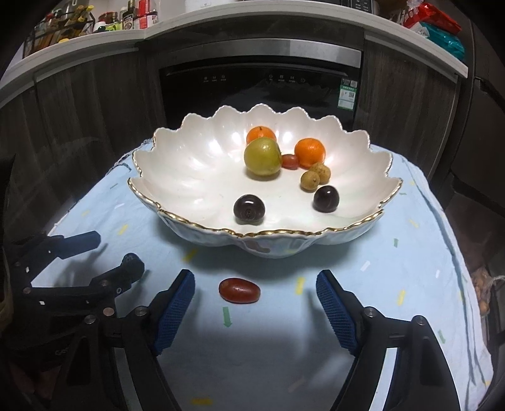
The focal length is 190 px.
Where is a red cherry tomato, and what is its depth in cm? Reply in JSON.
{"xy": [240, 290], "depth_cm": 13.0}
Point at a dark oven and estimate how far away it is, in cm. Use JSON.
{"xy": [259, 85], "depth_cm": 42.8}
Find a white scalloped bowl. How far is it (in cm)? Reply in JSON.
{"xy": [177, 177], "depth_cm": 21.7}
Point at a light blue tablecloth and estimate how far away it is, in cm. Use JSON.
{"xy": [410, 269], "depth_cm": 14.0}
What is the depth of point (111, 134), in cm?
39.1
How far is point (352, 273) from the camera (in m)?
0.147
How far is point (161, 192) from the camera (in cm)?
17.6
